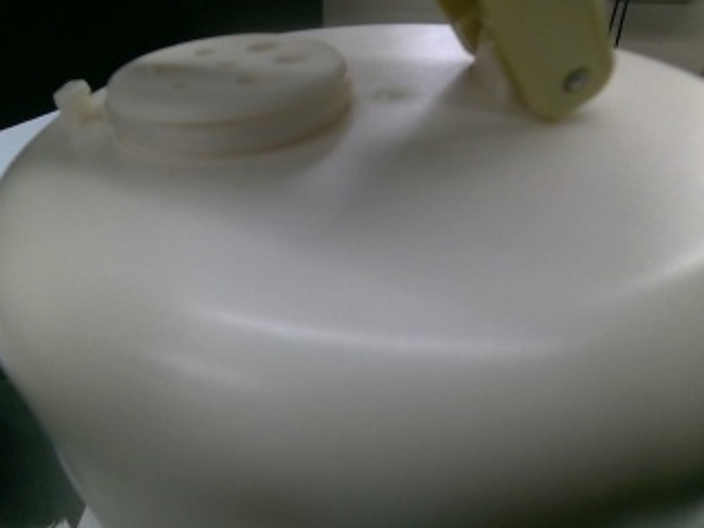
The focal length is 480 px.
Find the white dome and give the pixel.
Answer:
(397, 309)

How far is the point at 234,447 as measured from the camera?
0.051 m

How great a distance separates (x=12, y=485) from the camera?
69mm

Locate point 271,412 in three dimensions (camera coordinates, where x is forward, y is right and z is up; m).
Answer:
(0.050, -0.009, -0.016)

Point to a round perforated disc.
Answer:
(225, 93)

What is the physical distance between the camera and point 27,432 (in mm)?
68

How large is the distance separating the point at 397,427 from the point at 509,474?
12mm

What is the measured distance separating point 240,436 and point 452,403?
23mm

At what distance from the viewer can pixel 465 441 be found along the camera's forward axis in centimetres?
4.9

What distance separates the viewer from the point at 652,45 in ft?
3.720

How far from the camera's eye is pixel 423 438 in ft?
0.162

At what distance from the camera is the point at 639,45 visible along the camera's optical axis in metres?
1.145

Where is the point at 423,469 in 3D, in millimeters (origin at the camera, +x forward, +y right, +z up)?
(49, 7, -21)

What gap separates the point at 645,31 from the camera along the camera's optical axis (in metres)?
1.127
